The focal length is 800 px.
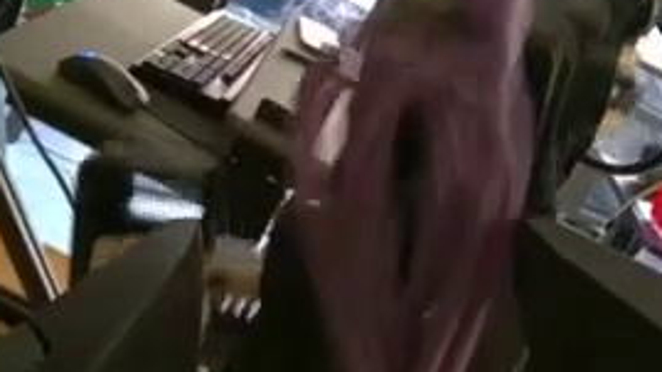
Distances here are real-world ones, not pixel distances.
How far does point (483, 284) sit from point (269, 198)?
2.999 ft

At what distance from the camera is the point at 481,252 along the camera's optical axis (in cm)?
11.1

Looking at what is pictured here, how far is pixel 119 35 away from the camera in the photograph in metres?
1.20

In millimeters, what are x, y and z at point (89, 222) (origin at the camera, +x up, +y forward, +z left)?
(-9, 205, 62)

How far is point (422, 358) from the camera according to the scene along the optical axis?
114 millimetres

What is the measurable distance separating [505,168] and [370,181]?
19mm

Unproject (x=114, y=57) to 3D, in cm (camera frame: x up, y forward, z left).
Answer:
(18.4, 111.7, 31.1)

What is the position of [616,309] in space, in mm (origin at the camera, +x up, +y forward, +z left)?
(-12, 82, -28)

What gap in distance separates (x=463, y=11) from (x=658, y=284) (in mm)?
43

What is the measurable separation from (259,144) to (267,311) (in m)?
0.80

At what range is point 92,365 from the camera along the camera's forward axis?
67 mm

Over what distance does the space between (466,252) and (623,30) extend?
159 millimetres

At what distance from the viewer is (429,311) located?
11.3cm

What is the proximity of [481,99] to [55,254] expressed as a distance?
2.124 ft

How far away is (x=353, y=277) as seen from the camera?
11.7 cm

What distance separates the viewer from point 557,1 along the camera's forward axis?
20.7cm

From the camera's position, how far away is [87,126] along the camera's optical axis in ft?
3.18

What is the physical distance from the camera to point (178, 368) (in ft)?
0.30
